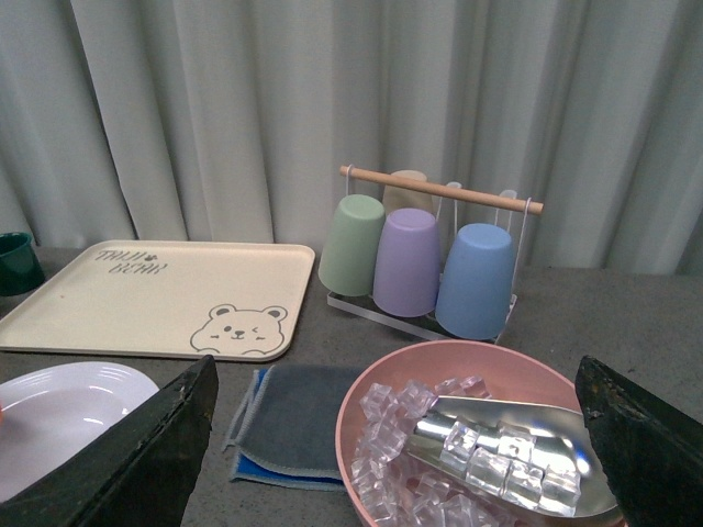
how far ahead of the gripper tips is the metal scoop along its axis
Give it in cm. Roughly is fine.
~12 cm.
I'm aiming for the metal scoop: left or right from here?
Right.
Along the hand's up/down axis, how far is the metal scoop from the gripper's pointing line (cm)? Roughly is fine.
Down 18 cm.
